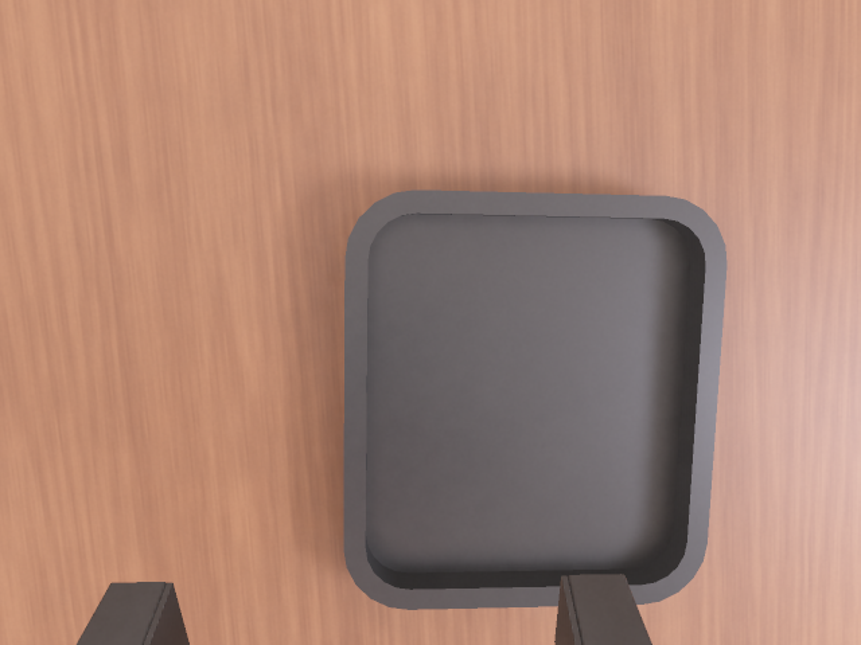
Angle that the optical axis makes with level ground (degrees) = 81
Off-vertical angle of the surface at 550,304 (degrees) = 90
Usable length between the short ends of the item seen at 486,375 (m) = 0.091
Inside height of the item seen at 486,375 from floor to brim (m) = 0.009
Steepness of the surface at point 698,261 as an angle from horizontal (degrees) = 89
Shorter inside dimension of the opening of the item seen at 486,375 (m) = 0.080
